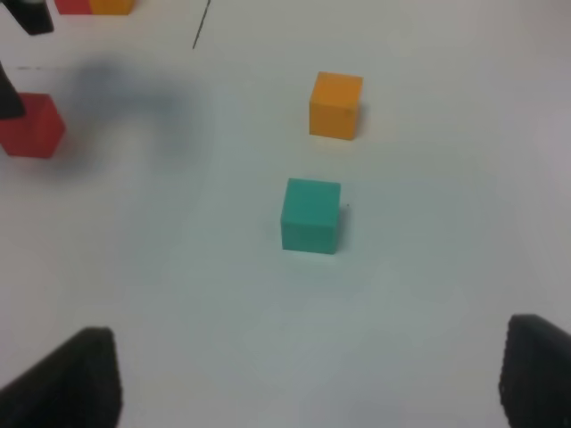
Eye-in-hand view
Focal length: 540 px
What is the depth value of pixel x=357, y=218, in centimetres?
42.7 centimetres.
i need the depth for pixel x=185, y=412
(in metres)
0.338 metres.
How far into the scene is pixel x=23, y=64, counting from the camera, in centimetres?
57.0 centimetres.
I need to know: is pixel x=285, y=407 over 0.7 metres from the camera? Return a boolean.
False
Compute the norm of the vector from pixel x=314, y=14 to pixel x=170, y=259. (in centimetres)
34.7 centimetres.
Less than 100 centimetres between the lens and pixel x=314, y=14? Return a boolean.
True
